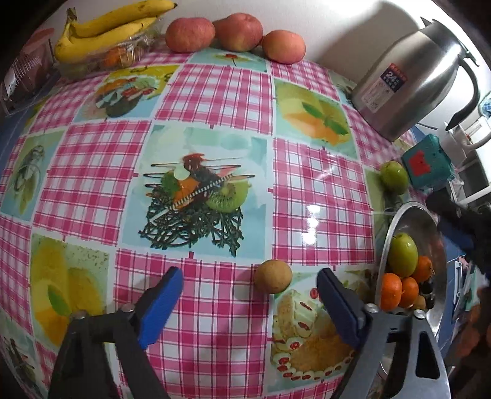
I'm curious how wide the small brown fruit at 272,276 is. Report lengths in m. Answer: 0.026 m
